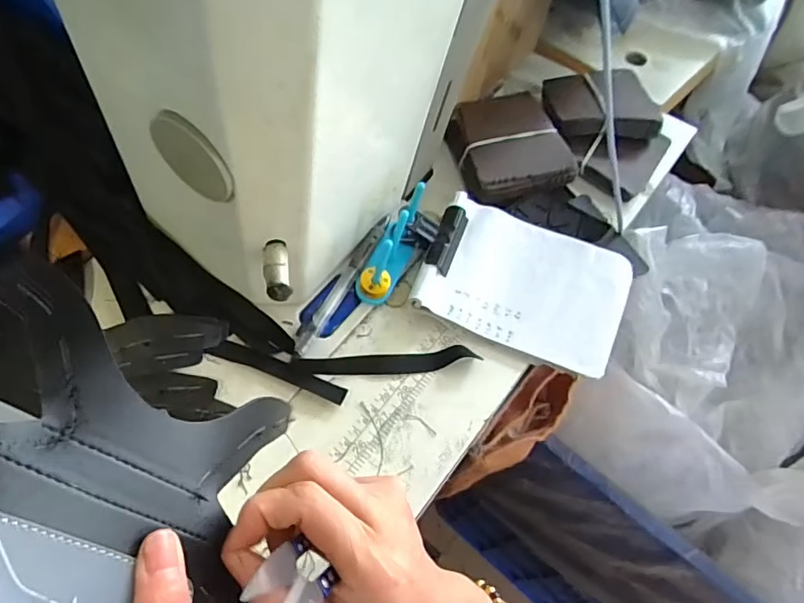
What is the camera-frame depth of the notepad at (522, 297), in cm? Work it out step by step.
Opposite edges: (430, 249), (620, 324)
Actual size across the view ≈ 14.9 cm
Apparent size = √((620 - 430)² + (324 - 249)²) = 204 px
Focal length ≈ 510 px
Depth = focal length · actual size / apparent size = 510 · 14.9 / 204 = 37.2 cm
